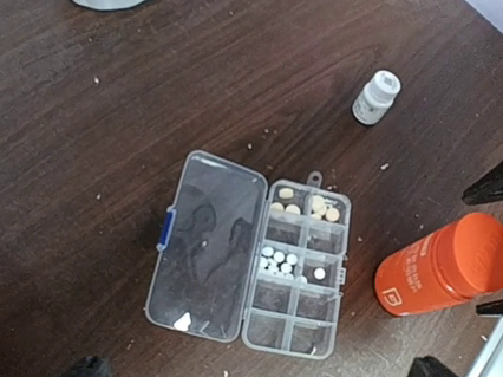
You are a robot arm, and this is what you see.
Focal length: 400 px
[request] If this photo were flipped top-to-bottom, on which side would the small white bottle seen at [378, 95] appear, right or left?
[reply] right
[request] A speaker who always confuses left and right asks for 'the left one' of the orange bottle seen at [464, 260] and the small white bottle seen at [378, 95] in this picture. Which do they actually want, the small white bottle seen at [378, 95] or the orange bottle seen at [464, 260]?
[reply] the orange bottle
[request] Were both items moved onto the same ray from the camera without changing their distances, which would be the occluder, the small white bottle seen at [378, 95] or the orange bottle seen at [464, 260]?
[reply] the orange bottle
